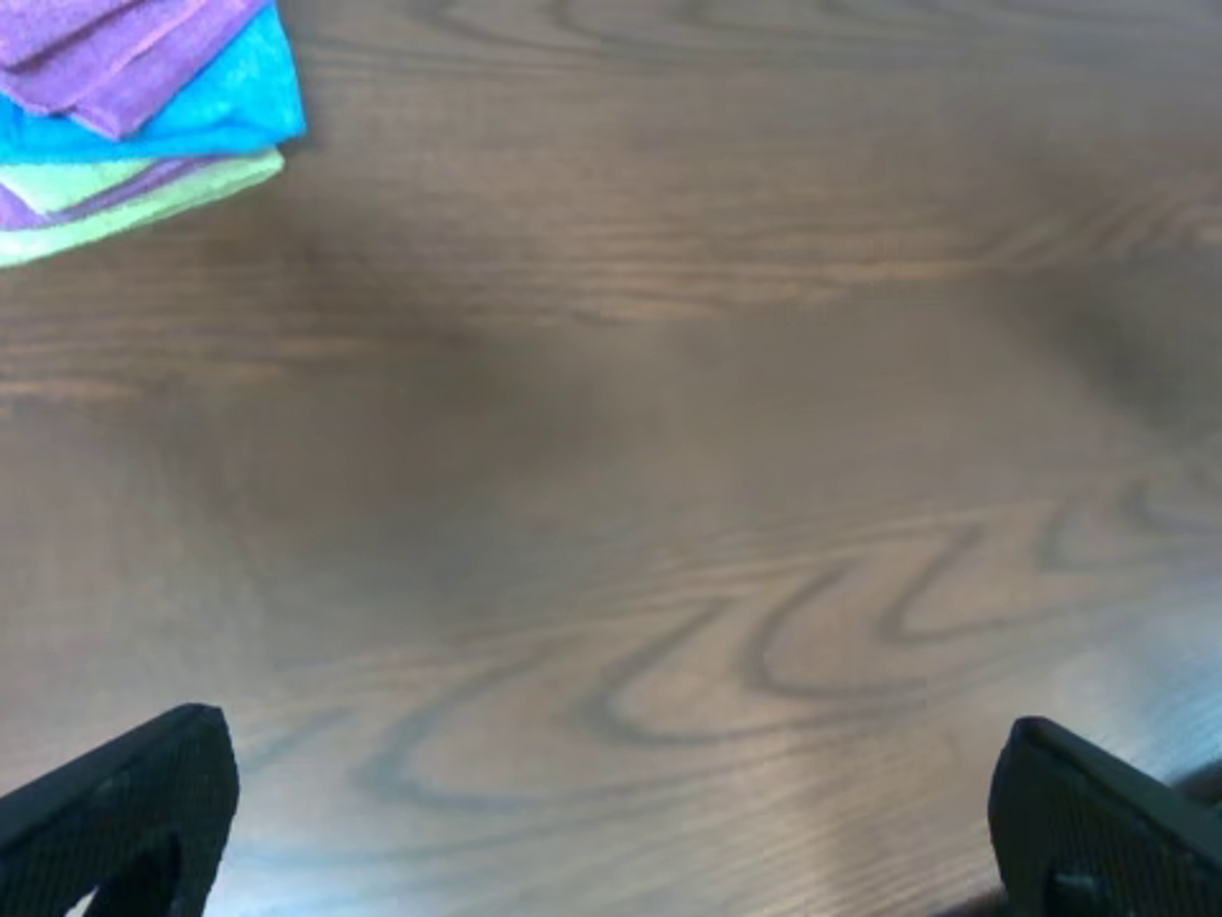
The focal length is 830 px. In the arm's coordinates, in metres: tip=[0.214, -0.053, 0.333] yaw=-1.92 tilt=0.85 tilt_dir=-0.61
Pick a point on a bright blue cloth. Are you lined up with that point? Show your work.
Bright blue cloth: pixel (235, 113)
Going straight down, the gripper lands at: (404, 761)
Error right in the picture ≈ -0.114 m
Error up in the picture ≈ 0.297 m
Picture right, in the arm's axes = (cos(yaw), sin(yaw)) = (cos(-1.92), sin(-1.92)) = (-0.342, -0.940)
Picture up, in the arm's axes = (-sin(yaw), cos(yaw)) = (0.940, -0.342)
Move = error right * picture right + error up * picture up = -0.114 * (-0.342, -0.940) + 0.297 * (0.940, -0.342) = (0.318, 0.006) m
Goal = tip + move = (0.214, -0.053) + (0.318, 0.006) = (0.532, -0.047) m
Length of the move = sqrt(0.318^2 + 0.006^2) = 0.318 m
Lined up (within 0.02 m)? 0.318 >= 0.02, so no
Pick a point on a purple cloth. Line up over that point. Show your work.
Purple cloth: pixel (16, 217)
Going straight down, the gripper lands at: (404, 761)
Error right in the picture ≈ -0.208 m
Error up in the picture ≈ 0.241 m
Picture right, in the arm's axes = (cos(yaw), sin(yaw)) = (cos(-1.92), sin(-1.92)) = (-0.342, -0.940)
Picture up, in the arm's axes = (-sin(yaw), cos(yaw)) = (0.940, -0.342)
Move = error right * picture right + error up * picture up = -0.208 * (-0.342, -0.940) + 0.241 * (0.940, -0.342) = (0.298, 0.113) m
Goal = tip + move = (0.214, -0.053) + (0.298, 0.113) = (0.512, 0.060) m
Length of the move = sqrt(0.298^2 + 0.113^2) = 0.319 m
Lined up before the move (within 0.02 m)? 0.319 >= 0.02, so no
